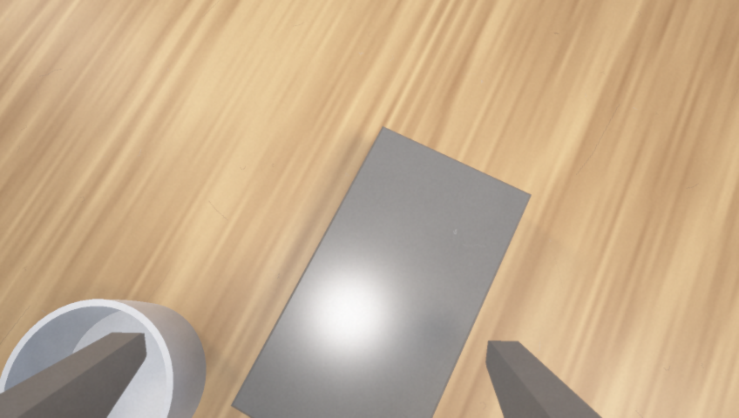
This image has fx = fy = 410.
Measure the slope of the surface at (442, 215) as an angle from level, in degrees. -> 0
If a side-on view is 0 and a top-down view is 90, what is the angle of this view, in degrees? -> 77
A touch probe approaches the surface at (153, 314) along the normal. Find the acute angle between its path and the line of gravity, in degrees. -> 89
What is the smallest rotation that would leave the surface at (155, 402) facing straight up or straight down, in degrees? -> 0
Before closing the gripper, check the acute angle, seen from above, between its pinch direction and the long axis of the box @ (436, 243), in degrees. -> 64
